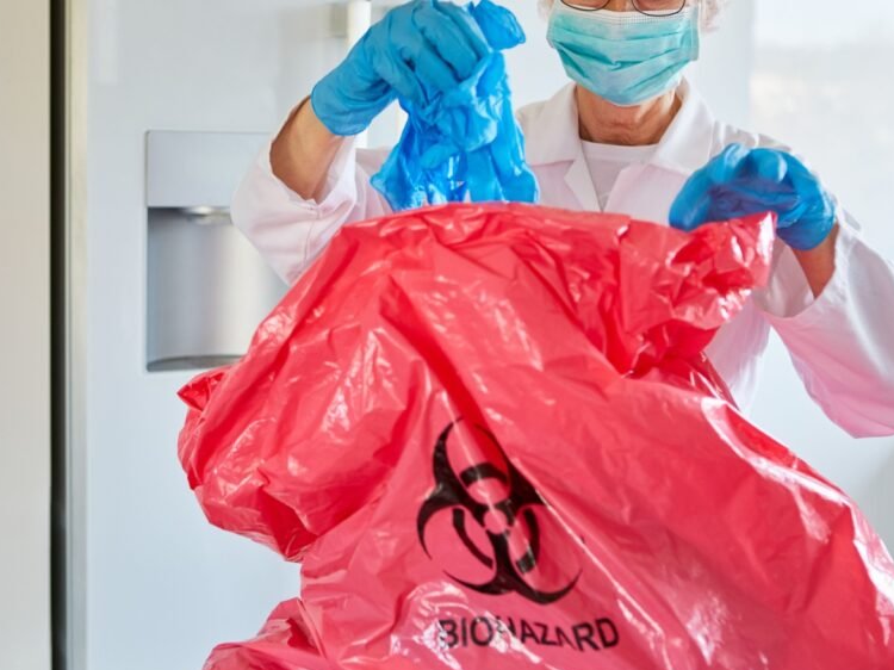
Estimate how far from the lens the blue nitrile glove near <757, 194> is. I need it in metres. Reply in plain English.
Its depth is about 2.09 meters.

